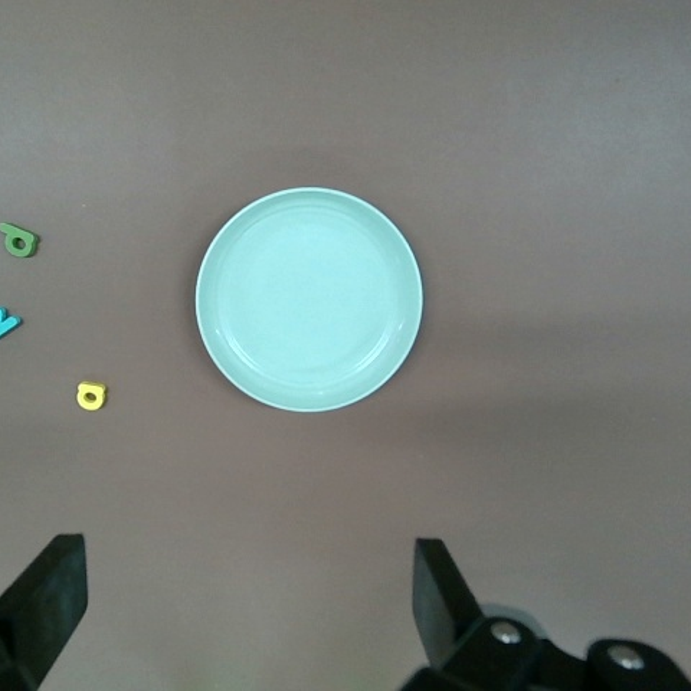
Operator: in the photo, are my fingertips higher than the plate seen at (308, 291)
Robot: No.
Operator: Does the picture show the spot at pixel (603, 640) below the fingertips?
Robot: Yes.
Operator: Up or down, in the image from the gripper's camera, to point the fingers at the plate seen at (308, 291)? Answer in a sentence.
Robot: Seen from the hand camera, aiming at the plate seen at (308, 291) calls for a shift up.
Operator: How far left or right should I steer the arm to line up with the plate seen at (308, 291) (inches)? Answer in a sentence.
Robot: For the fingers to line up with the plate seen at (308, 291), the hand should shift 1.2 inches to the right.
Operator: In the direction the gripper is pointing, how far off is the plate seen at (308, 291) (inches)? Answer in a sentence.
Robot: The forward offset of the plate seen at (308, 291) from the gripper's fingertips along the gripper's pointing direction is 13.9 inches.
